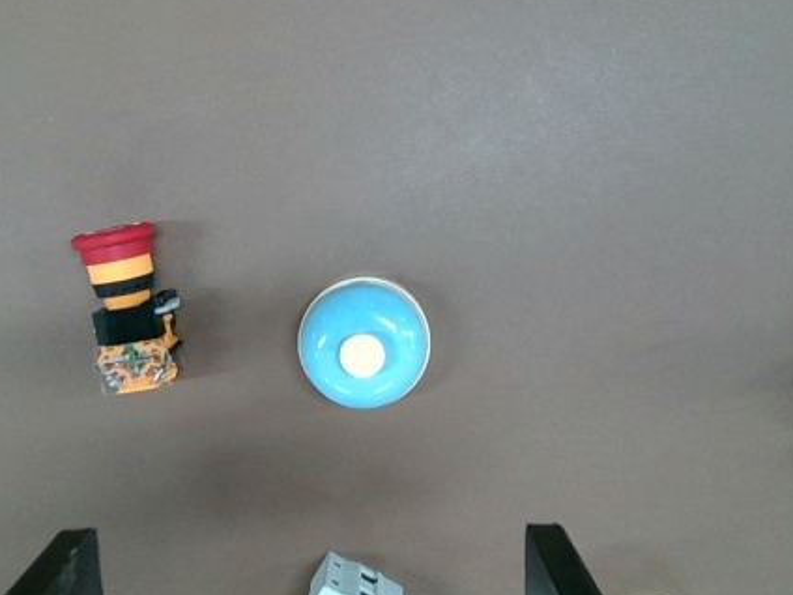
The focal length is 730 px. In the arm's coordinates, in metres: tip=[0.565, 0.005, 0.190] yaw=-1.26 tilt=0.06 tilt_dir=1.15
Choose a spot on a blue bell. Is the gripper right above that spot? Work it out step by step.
Blue bell: pixel (363, 341)
Where the gripper would land: (348, 383)
Error right in the image ≈ 0.007 m
Error up in the image ≈ 0.020 m
Image right, in the arm's axes = (cos(yaw), sin(yaw)) = (cos(-1.26), sin(-1.26)) = (0.306, -0.952)
Image up, in the arm's axes = (-sin(yaw), cos(yaw)) = (0.952, 0.306)
Move = error right × image right + error up × image up = 0.007 × (0.306, -0.952) + 0.020 × (0.952, 0.306) = (0.021, -0.001) m
Goal = tip + move = (0.565, 0.005) + (0.021, -0.001) = (0.586, 0.004) m
Length of the move = √(0.021² + (-0.001)²) = 0.021 m
Lined up (within 0.02 m)? 0.021 ≥ 0.02, so no
